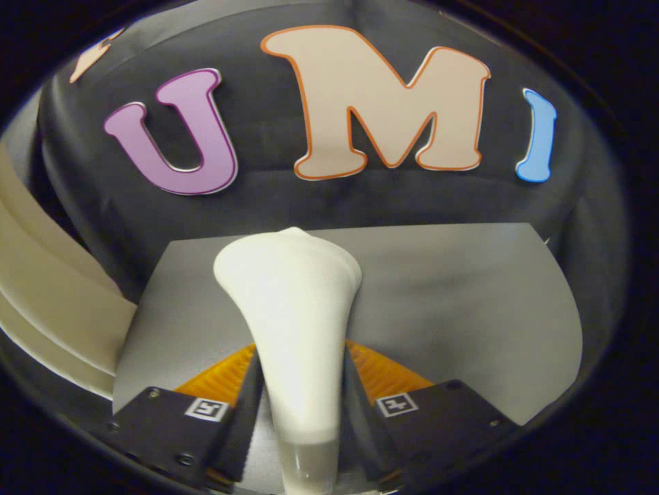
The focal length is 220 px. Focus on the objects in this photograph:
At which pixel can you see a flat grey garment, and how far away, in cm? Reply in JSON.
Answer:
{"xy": [465, 309], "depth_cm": 19.4}

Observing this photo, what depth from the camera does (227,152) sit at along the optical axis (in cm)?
30.2

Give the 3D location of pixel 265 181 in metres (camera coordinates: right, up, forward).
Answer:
(-0.108, 0.133, 0.356)

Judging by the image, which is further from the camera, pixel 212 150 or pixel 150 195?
pixel 150 195

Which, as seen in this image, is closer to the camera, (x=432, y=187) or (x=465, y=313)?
(x=465, y=313)

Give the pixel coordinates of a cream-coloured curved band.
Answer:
[46, 289]

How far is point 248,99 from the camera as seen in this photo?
229 millimetres

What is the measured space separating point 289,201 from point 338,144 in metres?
0.152

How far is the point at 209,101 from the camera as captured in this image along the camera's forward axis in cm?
21.8

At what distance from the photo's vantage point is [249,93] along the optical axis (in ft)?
0.722

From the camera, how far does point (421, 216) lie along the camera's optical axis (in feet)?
1.406

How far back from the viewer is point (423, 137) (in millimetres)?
284

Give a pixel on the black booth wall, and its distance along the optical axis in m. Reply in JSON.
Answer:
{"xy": [272, 199], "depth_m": 0.391}

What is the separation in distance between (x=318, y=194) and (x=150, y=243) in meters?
0.480

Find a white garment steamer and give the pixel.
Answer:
(293, 323)

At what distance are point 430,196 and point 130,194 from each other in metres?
0.645

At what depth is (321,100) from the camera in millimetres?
240

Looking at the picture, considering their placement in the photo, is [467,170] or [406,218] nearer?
[467,170]

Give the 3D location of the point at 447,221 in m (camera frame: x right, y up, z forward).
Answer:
(0.262, 0.067, 0.437)

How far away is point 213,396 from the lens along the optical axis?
0.230 ft

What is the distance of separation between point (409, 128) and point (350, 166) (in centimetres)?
12.4
